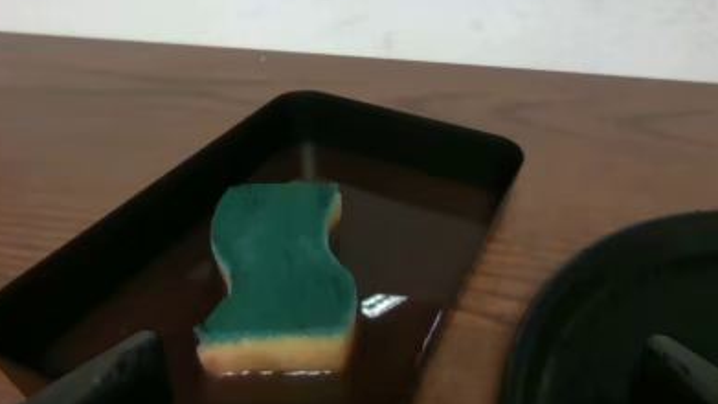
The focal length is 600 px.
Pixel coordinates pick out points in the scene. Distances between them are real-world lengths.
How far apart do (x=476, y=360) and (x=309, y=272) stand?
0.309ft

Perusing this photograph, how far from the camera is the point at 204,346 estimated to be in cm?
27.7

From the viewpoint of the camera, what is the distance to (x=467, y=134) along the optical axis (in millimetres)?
396

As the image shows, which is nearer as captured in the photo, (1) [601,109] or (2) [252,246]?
(2) [252,246]

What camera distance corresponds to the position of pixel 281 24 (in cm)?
59.6

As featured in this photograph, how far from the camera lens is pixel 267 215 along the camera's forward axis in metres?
0.34

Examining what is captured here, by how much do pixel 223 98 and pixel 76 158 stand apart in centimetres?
13.4

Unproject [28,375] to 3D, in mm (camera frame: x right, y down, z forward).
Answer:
(-135, 70, 259)

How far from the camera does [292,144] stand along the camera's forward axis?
0.45 m

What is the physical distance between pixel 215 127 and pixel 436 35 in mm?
235

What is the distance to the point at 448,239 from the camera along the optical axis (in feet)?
1.22

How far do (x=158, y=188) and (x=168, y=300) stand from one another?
0.207 ft

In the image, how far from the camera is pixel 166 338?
0.31 meters

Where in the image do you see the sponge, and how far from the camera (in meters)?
[278,276], 0.305 meters

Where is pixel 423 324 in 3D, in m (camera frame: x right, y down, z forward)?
(0.034, 0.064, 0.317)

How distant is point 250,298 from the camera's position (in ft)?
0.96

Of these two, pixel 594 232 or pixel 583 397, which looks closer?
pixel 583 397

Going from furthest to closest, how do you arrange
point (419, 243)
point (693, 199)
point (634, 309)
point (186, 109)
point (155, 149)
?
1. point (186, 109)
2. point (155, 149)
3. point (693, 199)
4. point (419, 243)
5. point (634, 309)
